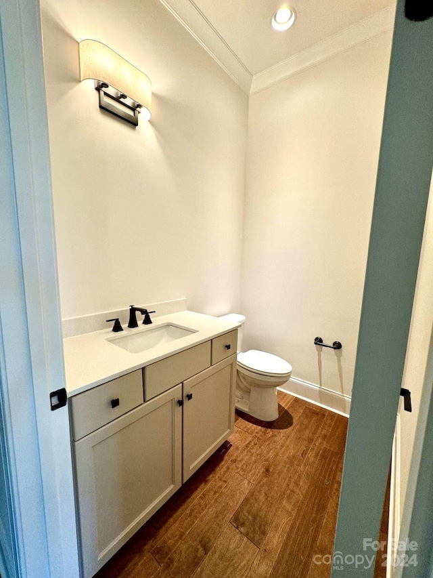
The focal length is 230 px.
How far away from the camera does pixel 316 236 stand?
1.95 m

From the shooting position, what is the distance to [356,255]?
5.81 feet

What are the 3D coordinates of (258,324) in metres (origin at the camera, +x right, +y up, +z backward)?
(0.43, -0.37, -2.37)

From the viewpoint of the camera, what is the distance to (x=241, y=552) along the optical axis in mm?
1011

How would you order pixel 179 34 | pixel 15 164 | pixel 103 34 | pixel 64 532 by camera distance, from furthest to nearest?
pixel 179 34, pixel 103 34, pixel 64 532, pixel 15 164

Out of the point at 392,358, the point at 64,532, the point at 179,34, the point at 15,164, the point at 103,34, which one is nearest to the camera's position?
the point at 392,358

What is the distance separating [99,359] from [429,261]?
4.25 ft

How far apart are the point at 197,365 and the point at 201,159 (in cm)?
157

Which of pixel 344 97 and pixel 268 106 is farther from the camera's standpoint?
pixel 268 106

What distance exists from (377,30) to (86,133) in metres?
2.03

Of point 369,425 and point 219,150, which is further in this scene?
point 219,150

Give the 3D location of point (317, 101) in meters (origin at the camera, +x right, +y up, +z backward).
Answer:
(0.81, 1.50, -1.83)

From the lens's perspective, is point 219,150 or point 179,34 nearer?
point 179,34

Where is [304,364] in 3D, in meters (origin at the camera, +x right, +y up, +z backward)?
(0.81, -0.70, -2.11)

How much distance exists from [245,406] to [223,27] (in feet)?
9.51

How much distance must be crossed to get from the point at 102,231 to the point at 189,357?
851mm

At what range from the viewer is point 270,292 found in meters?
2.26

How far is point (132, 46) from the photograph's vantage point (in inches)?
51.2

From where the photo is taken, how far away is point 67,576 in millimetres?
730

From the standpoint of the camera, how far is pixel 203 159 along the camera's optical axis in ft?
6.07

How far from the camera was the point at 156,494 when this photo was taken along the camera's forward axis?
1.06 metres

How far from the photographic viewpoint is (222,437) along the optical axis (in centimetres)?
147

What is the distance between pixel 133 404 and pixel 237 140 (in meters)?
2.32
